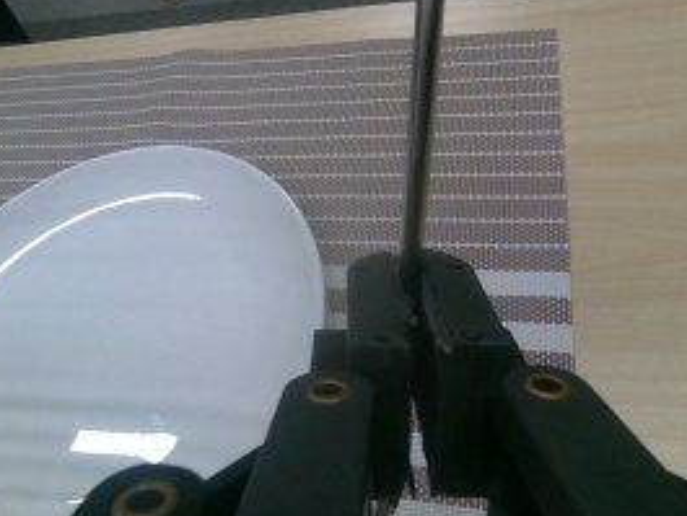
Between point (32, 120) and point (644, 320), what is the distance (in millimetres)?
353

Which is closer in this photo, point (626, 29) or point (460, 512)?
point (460, 512)

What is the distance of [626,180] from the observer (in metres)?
0.24

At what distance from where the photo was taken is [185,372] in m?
0.23

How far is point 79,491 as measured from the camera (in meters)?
0.21

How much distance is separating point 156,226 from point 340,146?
0.10m

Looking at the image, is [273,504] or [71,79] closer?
[273,504]

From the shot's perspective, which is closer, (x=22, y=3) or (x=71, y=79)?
(x=71, y=79)

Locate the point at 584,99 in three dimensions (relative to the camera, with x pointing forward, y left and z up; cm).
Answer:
(26.6, -11.5, 7.6)

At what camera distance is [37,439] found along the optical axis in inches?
8.83

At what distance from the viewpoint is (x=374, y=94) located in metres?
0.30

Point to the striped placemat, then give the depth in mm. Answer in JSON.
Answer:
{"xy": [478, 89], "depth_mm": 284}

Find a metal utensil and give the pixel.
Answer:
(423,102)

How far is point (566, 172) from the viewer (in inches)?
9.67

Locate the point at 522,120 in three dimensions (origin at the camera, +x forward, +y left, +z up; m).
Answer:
(0.267, -0.085, 0.066)

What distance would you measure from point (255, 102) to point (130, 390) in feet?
0.55

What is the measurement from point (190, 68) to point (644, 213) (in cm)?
26.5

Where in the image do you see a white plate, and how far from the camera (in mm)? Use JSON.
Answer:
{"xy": [86, 322], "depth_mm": 249}

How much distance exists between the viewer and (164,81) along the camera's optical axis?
13.50 inches

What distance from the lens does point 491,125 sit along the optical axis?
0.882ft
